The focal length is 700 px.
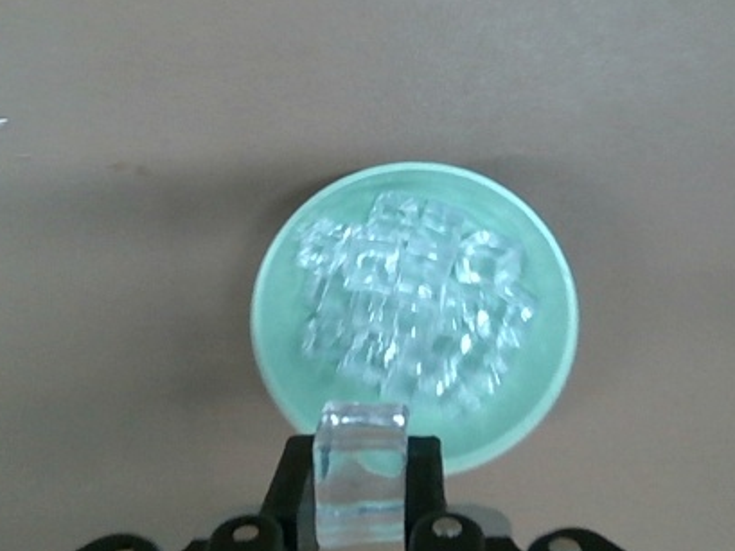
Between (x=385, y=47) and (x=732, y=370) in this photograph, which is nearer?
(x=385, y=47)

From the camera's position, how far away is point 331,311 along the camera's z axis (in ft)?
1.030

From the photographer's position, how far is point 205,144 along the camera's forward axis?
1.074 feet

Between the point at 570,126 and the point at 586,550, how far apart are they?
24.1 centimetres

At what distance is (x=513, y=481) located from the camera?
35.8 centimetres

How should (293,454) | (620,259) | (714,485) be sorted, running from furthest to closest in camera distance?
(714,485) → (620,259) → (293,454)

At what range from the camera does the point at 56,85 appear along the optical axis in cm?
32.5

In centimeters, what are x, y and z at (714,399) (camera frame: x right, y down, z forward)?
(17.3, 6.2, 34.1)

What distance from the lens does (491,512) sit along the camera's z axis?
0.362 metres

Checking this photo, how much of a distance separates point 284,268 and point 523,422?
121 mm

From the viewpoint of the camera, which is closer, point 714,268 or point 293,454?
point 293,454

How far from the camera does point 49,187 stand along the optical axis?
1.107 feet

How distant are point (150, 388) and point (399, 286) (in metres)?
0.141

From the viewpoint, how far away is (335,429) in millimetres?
157

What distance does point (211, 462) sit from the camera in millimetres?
366

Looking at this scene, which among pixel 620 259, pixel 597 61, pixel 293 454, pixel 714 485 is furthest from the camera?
pixel 714 485

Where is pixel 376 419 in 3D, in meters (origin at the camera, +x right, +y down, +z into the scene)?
(0.002, 0.033, 0.165)

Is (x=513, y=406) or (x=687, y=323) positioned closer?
(x=513, y=406)

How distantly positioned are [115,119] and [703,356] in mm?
305

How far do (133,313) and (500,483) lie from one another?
0.202m

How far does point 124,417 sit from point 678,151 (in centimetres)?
30.1

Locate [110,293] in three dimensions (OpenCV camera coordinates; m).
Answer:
(-0.125, 0.008, 0.348)

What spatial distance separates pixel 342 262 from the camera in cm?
30.9
